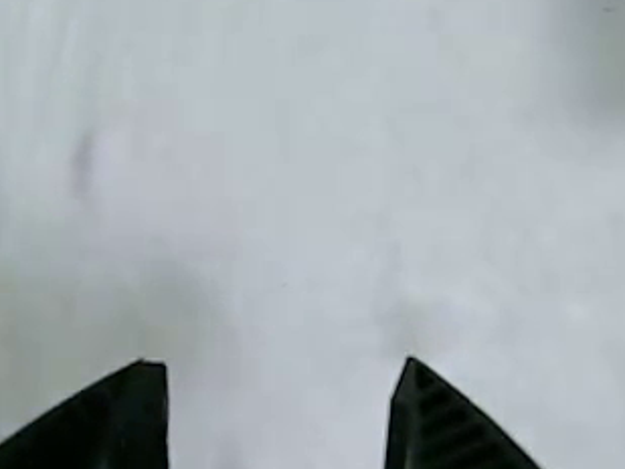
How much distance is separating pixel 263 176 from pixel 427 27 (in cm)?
4.6

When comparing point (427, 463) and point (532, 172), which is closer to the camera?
point (427, 463)

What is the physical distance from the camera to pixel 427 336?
0.18 m

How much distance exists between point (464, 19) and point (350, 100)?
29 millimetres

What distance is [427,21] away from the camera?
19.5cm

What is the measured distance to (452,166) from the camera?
0.615ft

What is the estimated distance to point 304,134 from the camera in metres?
0.19

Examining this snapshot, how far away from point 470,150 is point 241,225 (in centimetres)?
4.8

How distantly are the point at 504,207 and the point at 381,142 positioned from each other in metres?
0.03

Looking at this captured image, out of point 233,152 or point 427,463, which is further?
point 233,152

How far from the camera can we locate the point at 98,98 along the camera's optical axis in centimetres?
19.1

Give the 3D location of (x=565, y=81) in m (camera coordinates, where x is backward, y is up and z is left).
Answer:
(-0.192, 0.031, -0.050)

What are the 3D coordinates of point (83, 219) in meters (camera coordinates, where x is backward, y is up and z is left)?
(-0.185, 0.003, 0.047)

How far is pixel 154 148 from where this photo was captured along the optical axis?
0.618 ft

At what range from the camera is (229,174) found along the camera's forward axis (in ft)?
0.61

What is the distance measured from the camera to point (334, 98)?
0.627 feet

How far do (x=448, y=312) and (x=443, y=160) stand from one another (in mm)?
31

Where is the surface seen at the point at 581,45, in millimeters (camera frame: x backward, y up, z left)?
(-194, 38, -54)

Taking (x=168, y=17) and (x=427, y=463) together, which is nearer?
(x=427, y=463)

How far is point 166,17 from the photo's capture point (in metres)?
0.20
